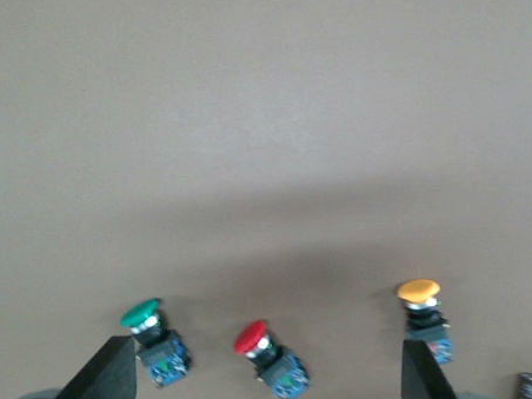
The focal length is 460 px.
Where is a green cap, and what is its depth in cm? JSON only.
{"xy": [144, 310], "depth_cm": 43.4}
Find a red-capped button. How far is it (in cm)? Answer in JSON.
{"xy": [246, 341], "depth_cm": 43.8}
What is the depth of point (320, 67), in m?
0.45
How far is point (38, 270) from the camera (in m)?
0.45
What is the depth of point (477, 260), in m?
0.47
